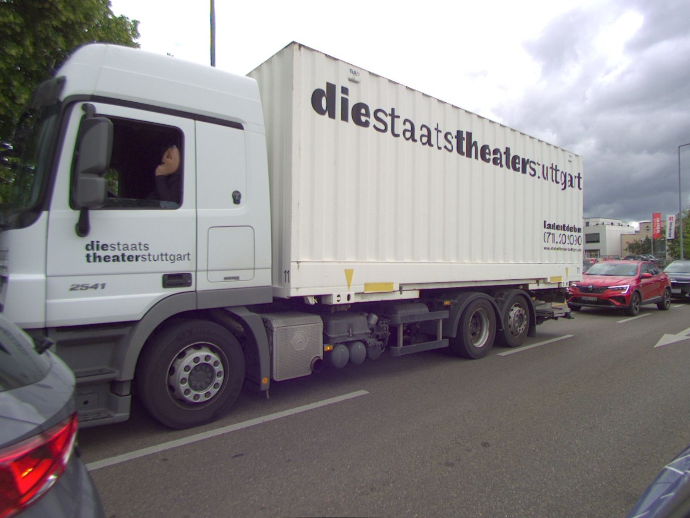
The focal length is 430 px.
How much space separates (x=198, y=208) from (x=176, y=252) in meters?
0.43

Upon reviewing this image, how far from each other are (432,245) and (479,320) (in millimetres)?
1919

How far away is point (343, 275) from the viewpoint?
16.0ft

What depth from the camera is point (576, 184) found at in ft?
29.3

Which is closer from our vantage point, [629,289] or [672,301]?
[629,289]

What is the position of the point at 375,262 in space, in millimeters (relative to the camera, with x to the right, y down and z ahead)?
(371, 37, 5200)

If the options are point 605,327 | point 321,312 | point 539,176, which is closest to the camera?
point 321,312

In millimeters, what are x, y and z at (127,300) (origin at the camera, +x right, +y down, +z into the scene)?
(-1767, 323, 3431)

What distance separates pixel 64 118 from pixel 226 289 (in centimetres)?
181

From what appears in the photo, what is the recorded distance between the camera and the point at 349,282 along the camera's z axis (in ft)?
16.1

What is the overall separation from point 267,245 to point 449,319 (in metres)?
3.06

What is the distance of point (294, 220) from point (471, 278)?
3.24 m

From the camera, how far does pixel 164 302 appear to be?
141 inches

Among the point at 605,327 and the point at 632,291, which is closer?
the point at 605,327

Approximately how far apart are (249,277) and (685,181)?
4390cm

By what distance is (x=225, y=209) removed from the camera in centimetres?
399

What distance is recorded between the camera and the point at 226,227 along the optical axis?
3.97 meters

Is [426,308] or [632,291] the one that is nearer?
[426,308]

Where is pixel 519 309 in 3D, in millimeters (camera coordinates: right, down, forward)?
(3059, 852, 7617)

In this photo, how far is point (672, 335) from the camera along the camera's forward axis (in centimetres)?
871

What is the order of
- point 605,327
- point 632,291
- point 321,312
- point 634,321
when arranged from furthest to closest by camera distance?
point 632,291 → point 634,321 → point 605,327 → point 321,312

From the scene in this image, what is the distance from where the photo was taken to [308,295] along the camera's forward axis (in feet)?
15.1

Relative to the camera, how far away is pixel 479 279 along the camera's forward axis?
6.75 meters
